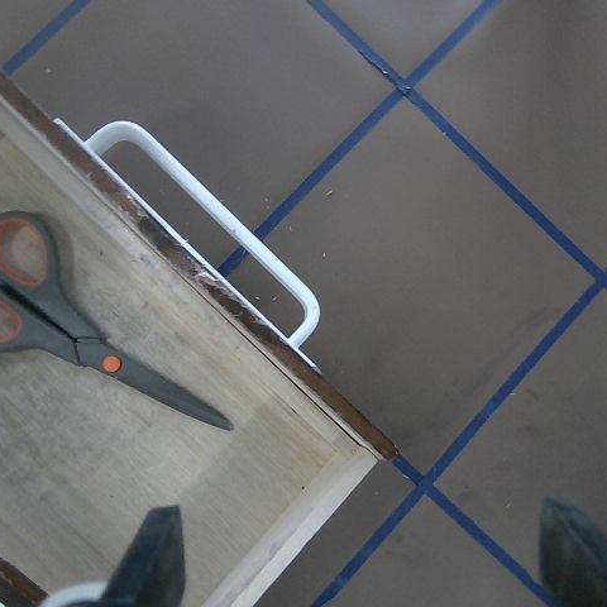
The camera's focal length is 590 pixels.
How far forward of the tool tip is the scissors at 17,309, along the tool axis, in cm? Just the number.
18.1
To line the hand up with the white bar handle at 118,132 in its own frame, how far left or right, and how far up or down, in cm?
left 12.3, up 13.6
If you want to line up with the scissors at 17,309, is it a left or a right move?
left
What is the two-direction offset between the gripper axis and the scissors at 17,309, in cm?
left 18.4, up 3.7
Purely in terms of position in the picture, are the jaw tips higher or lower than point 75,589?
higher
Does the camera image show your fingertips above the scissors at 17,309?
no
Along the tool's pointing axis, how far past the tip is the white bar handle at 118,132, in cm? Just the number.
18.2
